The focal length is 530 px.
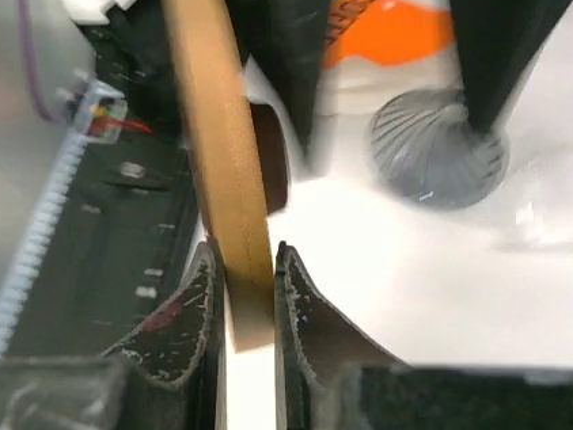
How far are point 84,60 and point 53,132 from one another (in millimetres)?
98

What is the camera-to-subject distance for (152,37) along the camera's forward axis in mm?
417

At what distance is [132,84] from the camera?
17.87 inches

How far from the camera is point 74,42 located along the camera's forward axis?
59.3 centimetres

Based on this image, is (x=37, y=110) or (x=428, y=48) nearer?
(x=428, y=48)

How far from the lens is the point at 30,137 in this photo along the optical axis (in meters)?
0.54

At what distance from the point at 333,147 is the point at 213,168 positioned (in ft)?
1.28

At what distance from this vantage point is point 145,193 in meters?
0.49

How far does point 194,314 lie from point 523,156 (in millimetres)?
451

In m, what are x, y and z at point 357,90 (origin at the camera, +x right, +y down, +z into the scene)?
(0.068, -0.119, 0.502)

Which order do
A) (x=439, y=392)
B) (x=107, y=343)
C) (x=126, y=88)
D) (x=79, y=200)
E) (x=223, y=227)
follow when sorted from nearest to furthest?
(x=439, y=392) < (x=223, y=227) < (x=107, y=343) < (x=126, y=88) < (x=79, y=200)

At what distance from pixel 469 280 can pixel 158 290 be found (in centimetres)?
25.5

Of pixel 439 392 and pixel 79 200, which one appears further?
pixel 79 200

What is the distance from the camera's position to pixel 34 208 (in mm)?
497

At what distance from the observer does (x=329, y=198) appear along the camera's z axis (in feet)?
1.56

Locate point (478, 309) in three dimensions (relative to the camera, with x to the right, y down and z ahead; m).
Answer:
(0.149, 0.073, 0.420)

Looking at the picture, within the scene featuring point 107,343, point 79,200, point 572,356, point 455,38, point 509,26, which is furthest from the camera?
point 79,200

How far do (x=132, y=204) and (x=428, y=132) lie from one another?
11.07 inches

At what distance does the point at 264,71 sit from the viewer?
0.17 m

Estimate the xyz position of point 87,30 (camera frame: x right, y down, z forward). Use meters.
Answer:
(-0.160, -0.148, 0.414)

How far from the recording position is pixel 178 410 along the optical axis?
0.132 feet

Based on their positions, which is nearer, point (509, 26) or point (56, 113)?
point (509, 26)
